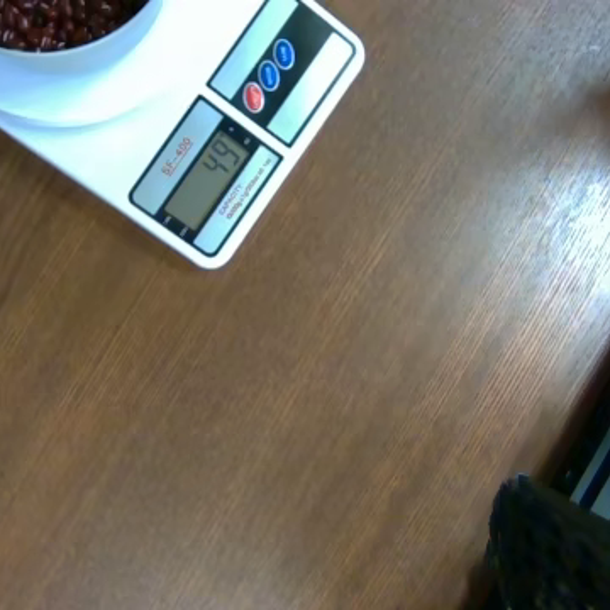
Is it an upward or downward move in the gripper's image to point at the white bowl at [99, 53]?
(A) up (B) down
A
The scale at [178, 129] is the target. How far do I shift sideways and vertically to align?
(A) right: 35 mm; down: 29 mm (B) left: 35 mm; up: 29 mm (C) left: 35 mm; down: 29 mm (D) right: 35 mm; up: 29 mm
B
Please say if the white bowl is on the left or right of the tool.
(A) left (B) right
A
